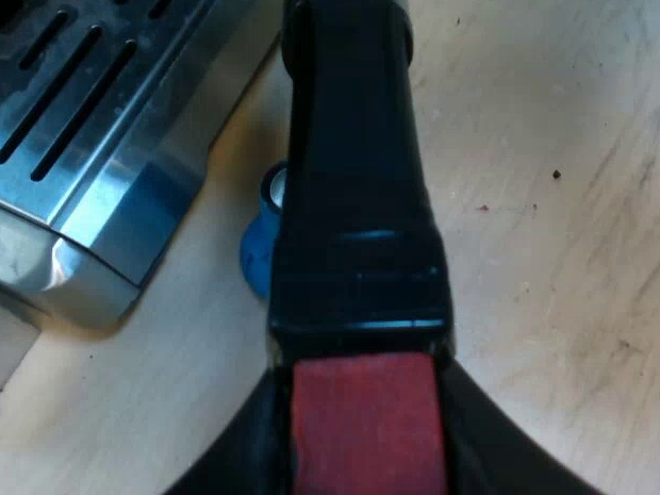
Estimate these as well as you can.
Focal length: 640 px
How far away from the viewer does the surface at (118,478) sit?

Roughly 251 millimetres

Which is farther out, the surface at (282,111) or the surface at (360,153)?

The surface at (282,111)

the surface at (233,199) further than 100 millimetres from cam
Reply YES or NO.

YES

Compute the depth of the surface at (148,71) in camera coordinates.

Roughly 252 millimetres

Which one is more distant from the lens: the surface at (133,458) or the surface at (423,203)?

The surface at (133,458)

